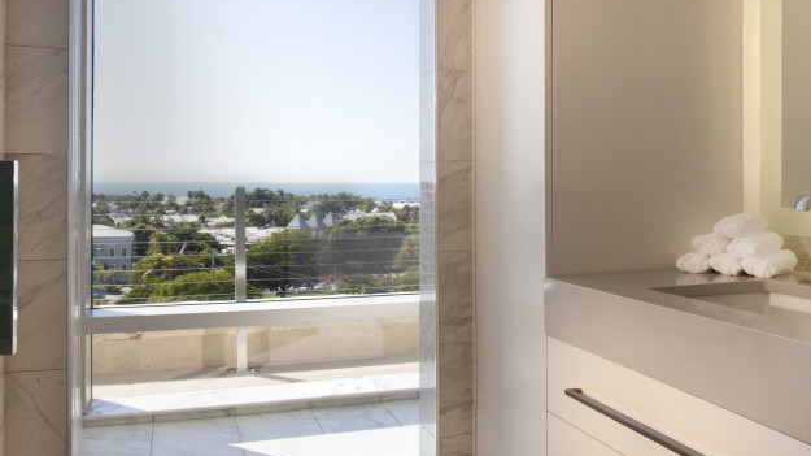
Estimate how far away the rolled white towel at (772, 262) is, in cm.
164.6
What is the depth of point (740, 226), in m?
1.76
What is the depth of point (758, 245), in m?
1.69
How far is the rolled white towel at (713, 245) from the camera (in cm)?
177.4
